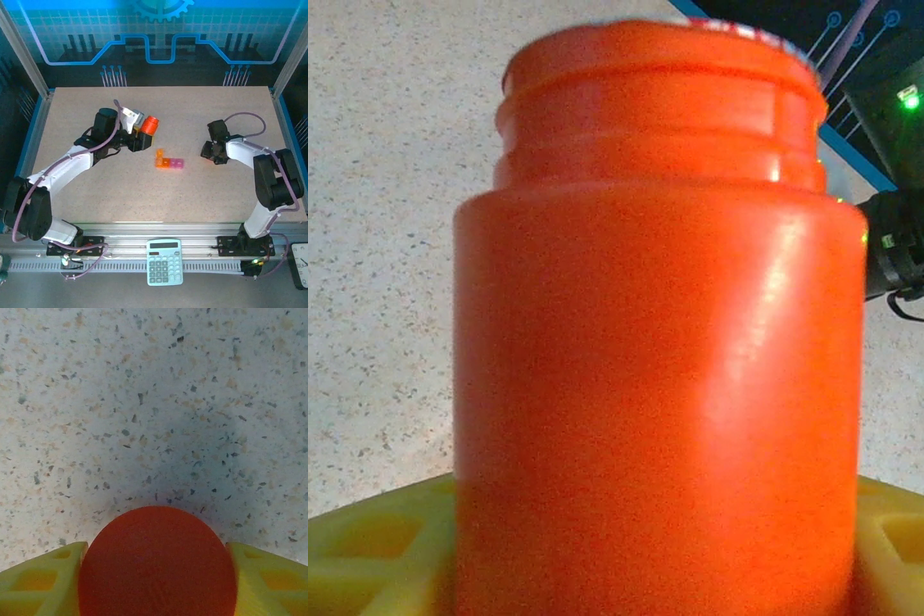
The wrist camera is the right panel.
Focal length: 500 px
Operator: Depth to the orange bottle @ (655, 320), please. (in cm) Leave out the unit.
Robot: 4
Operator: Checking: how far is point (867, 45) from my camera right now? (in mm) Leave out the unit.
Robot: 586
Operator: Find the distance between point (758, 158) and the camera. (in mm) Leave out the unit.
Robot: 48
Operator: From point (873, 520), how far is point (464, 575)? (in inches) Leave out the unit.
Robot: 2
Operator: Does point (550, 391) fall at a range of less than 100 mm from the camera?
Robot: Yes.
